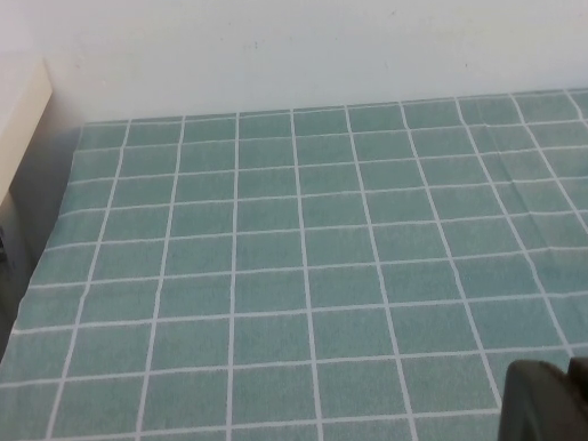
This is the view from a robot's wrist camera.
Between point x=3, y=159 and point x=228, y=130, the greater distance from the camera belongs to point x=228, y=130.
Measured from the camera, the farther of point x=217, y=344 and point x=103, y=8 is point x=103, y=8.
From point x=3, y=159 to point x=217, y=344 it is 21.9 cm.
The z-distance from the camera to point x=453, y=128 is 58.6 cm.
